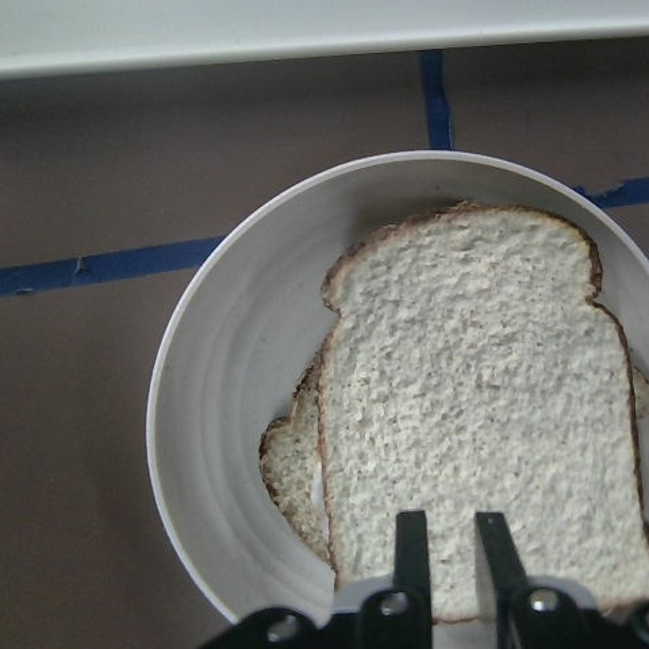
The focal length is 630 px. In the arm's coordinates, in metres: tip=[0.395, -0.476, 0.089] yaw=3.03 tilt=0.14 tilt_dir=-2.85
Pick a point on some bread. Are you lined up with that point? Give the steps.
Bread: at (475, 391)
Where the gripper would land: (422, 492)
Error right in the image ≈ 0.019 m
Error up in the image ≈ 0.032 m
Image right, in the arm's axes = (cos(yaw), sin(yaw)) = (cos(3.03), sin(3.03)) = (-0.994, 0.111)
Image up, in the arm's axes = (-sin(yaw), cos(yaw)) = (-0.111, -0.994)
Move = error right × image right + error up × image up = 0.019 × (-0.994, 0.111) + 0.032 × (-0.111, -0.994) = (-0.022, -0.030) m
Goal = tip + move = (0.395, -0.476) + (-0.022, -0.030) = (0.373, -0.506) m
Length of the move = √((-0.022)² + (-0.030)²) = 0.037 m
Lined up (within 0.02 m)? 0.037 ≥ 0.02, so no
